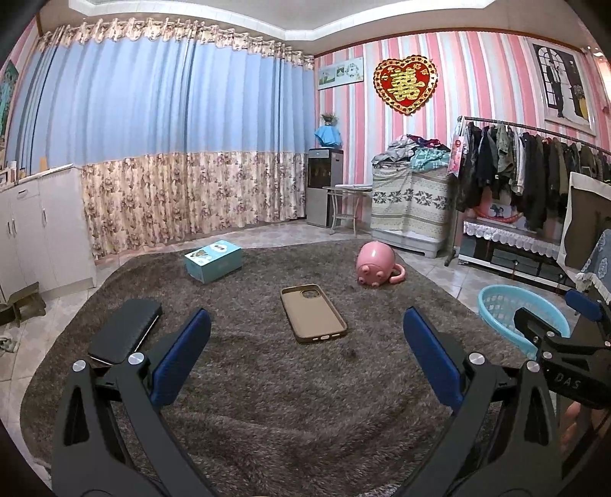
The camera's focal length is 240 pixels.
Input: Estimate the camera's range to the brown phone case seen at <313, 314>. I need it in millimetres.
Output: From where the picture was taken, the brown phone case seen at <313, 314> is about 363 mm away.
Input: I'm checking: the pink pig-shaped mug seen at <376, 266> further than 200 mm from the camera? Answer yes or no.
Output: Yes
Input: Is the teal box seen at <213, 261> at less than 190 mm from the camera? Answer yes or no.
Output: No
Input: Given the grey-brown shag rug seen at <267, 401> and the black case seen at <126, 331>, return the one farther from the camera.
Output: In this photo, of the grey-brown shag rug seen at <267, 401> and the black case seen at <126, 331>, the more distant one is the black case.
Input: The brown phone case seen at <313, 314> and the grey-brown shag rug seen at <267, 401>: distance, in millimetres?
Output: The distance of the brown phone case seen at <313, 314> from the grey-brown shag rug seen at <267, 401> is about 176 mm.
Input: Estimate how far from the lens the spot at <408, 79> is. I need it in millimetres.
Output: The camera depth at the spot at <408, 79> is 2063 mm.
